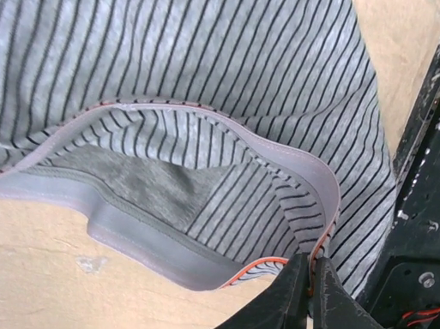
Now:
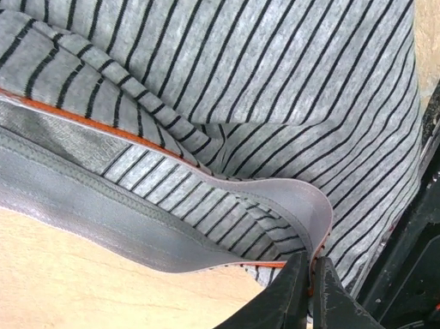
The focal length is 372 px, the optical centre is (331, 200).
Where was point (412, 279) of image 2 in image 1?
[383, 296]
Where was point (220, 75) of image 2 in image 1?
[257, 176]
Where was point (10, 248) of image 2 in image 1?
[106, 286]
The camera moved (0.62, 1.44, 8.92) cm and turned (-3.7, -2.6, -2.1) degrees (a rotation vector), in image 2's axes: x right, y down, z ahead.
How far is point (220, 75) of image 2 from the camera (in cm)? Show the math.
Match in image 1: (257, 176)
Lens distortion: small
Corrected for the turn = (257, 176) rotated by (3.7, 2.6, 2.1) degrees = (275, 150)
Parallax in y = 150 − 75 = 75 px
Pixels from centre = 150 − 200 = -50 px
Depth = (focal length × move down − pixels from centre × move ahead) / parallax = (372 × 1.44 − (-50) × 8.92) / 75 = (535.68 − (-446)) / 75 = 981.68 / 75 = 13.1 cm
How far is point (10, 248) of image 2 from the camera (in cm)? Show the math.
Match in image 1: (106, 286)
Lens distortion: too large to triangulate
Estimated depth ≈ 17.0 cm
